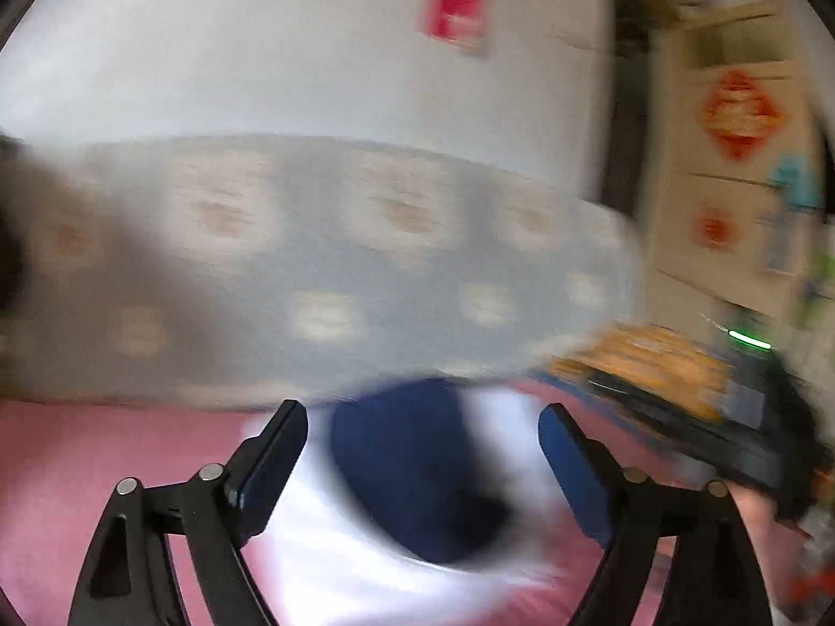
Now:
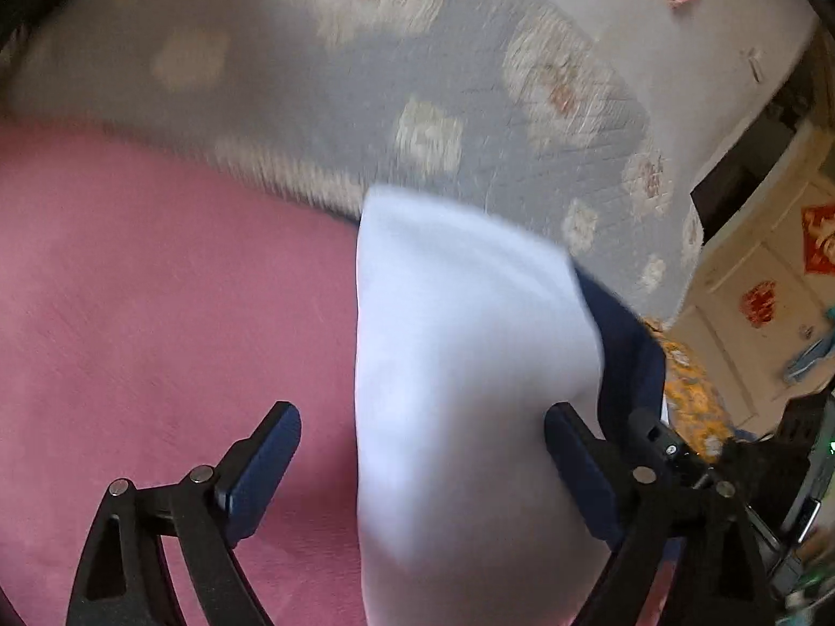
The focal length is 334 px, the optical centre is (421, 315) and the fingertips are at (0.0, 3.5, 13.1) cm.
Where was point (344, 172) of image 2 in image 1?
[282, 378]
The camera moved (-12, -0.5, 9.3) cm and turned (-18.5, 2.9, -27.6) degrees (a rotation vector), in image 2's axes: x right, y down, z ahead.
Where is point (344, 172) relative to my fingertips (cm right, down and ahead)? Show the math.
Same point in image 1: (282, 378)
Lens distortion: too large to triangulate
Estimated depth ≈ 30.9 cm
Right of the camera ≈ -7.8 cm
Down from the camera ≈ -14.5 cm
From the fingertips = (right, down, depth) - fingertips = (-7.8, -14.5, 30.9) - (0.0, 3.5, 13.1) = (-7.8, -18.0, 17.8) cm
Between the fingers? no
